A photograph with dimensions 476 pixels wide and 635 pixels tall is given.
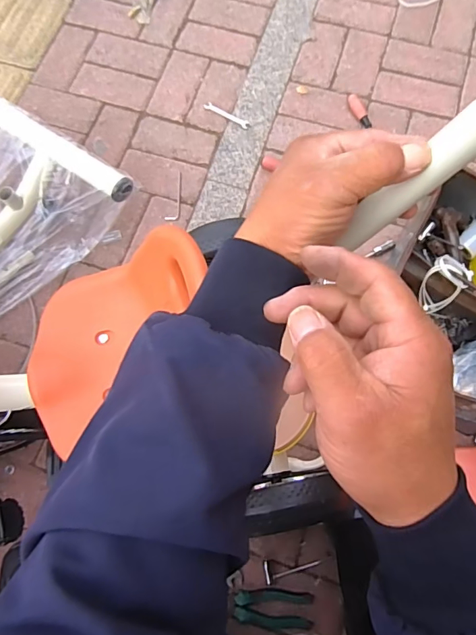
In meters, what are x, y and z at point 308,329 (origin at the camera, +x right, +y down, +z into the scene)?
(0.036, 0.006, 0.229)

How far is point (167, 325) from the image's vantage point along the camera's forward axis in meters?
0.263

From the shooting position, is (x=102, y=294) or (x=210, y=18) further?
(x=210, y=18)

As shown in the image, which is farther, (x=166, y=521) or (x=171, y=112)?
(x=171, y=112)

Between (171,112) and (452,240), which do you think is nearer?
(452,240)

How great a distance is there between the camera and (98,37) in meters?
1.067

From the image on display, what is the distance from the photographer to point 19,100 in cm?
101.3

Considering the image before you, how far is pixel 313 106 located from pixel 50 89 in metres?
0.606

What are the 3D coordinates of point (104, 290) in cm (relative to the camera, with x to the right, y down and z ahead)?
(-16.6, -3.4, 55.5)

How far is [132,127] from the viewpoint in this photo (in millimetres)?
1016

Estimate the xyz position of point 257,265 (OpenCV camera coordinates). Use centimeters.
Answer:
(1.3, -3.3, 28.8)

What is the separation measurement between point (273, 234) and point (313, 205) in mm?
31

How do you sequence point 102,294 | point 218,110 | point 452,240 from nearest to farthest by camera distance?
point 102,294 → point 452,240 → point 218,110

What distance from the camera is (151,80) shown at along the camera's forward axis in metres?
1.045

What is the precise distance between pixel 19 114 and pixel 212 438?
2.796 ft

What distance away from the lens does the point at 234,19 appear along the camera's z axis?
1.083m

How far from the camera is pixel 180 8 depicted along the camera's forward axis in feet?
3.582

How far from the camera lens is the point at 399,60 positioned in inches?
41.44

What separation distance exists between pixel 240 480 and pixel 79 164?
0.757 m

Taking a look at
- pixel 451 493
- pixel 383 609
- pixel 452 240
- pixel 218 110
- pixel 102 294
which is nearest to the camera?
pixel 451 493

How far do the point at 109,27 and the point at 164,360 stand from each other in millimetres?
1128

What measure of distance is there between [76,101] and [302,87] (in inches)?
20.61

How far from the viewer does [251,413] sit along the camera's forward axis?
25.9 centimetres
